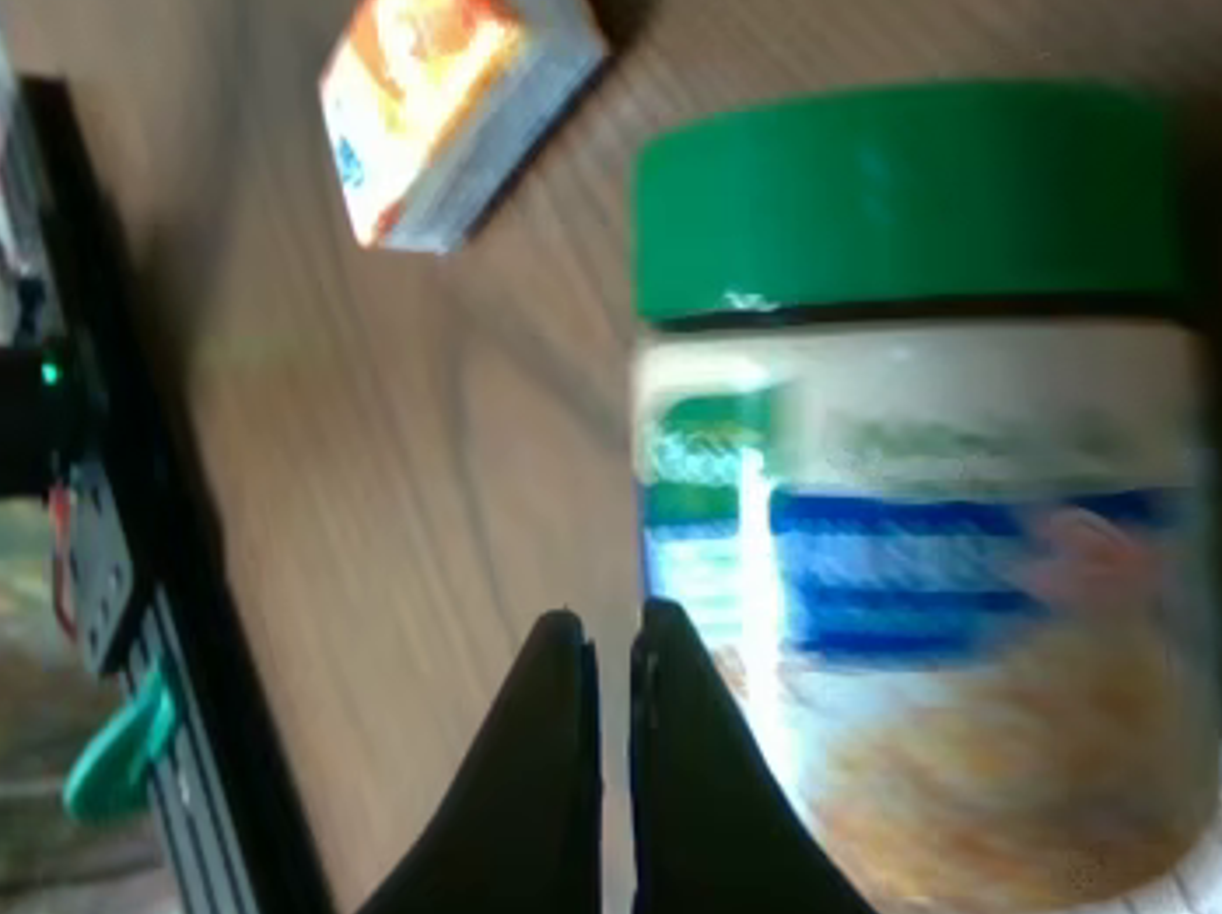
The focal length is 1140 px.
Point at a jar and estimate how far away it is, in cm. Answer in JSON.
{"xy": [926, 506], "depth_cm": 11.2}
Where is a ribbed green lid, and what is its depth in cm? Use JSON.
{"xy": [978, 187], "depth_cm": 11.5}
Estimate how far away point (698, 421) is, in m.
0.125
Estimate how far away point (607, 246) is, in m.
0.239
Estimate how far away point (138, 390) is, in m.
0.444
